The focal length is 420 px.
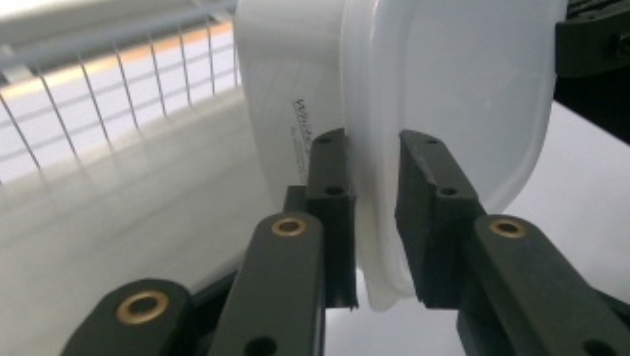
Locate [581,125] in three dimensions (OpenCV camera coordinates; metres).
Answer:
(0.315, -0.062, 0.466)

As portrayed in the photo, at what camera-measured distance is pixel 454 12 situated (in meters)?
0.136

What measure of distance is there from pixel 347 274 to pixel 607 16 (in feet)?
0.487

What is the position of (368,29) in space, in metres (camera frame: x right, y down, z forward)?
(0.014, -0.037, 0.103)

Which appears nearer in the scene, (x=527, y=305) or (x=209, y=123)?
(x=527, y=305)

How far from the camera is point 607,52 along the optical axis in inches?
6.12

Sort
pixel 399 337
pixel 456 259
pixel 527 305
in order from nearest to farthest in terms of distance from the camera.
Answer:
pixel 527 305
pixel 456 259
pixel 399 337

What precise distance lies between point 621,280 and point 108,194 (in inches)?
16.16

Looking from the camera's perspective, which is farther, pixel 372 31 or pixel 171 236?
pixel 171 236

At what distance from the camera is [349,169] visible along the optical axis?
0.315 ft

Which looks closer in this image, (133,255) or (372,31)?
(372,31)

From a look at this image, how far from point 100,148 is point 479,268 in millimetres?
334

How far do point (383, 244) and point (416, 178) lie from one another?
4.5cm

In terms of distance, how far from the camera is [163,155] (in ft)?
1.115

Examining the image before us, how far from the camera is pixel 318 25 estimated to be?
12.7 centimetres

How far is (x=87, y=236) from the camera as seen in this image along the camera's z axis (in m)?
0.284

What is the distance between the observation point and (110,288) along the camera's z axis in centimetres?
26.2

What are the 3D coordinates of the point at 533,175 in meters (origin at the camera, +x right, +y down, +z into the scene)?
(0.217, -0.003, 0.397)

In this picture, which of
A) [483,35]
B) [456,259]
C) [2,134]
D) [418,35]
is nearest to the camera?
[456,259]

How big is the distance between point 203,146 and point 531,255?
0.314m

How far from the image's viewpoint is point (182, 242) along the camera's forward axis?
289 mm

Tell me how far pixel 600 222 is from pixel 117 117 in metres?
0.453

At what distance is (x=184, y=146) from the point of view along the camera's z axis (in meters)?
0.349
